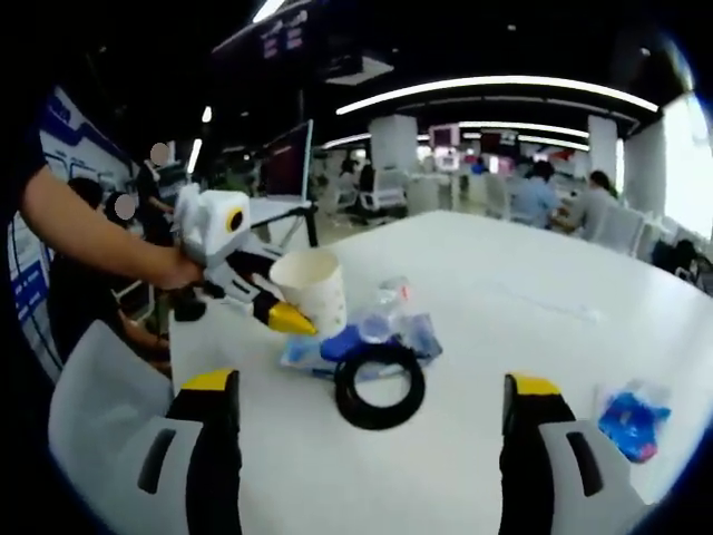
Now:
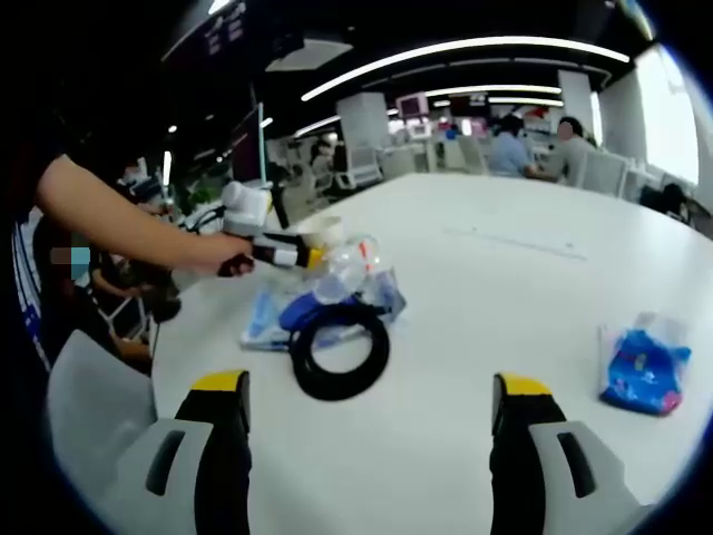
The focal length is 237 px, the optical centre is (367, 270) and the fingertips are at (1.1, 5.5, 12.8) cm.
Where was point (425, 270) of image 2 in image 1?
[456, 318]
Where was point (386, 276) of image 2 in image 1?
[422, 321]
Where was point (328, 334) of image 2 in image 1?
[370, 370]
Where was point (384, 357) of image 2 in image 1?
[419, 397]
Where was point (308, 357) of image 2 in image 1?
[350, 387]
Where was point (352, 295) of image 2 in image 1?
[393, 337]
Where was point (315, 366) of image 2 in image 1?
[357, 397]
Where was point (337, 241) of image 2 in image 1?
[369, 273]
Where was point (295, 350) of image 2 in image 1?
[340, 380]
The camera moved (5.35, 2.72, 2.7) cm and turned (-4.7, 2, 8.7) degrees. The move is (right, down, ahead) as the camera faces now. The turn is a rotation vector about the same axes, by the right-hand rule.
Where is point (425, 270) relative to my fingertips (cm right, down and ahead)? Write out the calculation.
In image 1: (456, 318)
Lens distortion: too large to triangulate
Depth by eye: about 34.3 cm
Right of the camera: about 8.6 cm
Down from the camera: about -0.1 cm
From the fingertips = (right, down, depth) - fingertips = (8.6, -0.1, 34.3) - (1.1, 5.5, 12.8) = (7.5, -5.6, 21.5) cm
Would closing now pinch that exact spot? no
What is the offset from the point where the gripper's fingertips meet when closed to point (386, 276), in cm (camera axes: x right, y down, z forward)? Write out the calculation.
In image 1: (422, 321)
Lens distortion: too large to triangulate
Depth by eye: about 31.3 cm
Right of the camera = (x - centre x) * depth / focal length = (386 - 367) * 31.3 / 237 = 2.5 cm
Down from the camera = (y - centre y) * depth / focal length = (276 - 270) * 31.3 / 237 = 0.8 cm
From the fingertips = (right, down, depth) - fingertips = (2.5, 0.8, 31.3) - (1.1, 5.5, 12.8) = (1.4, -4.7, 18.5) cm
Would closing now pinch that exact spot? no
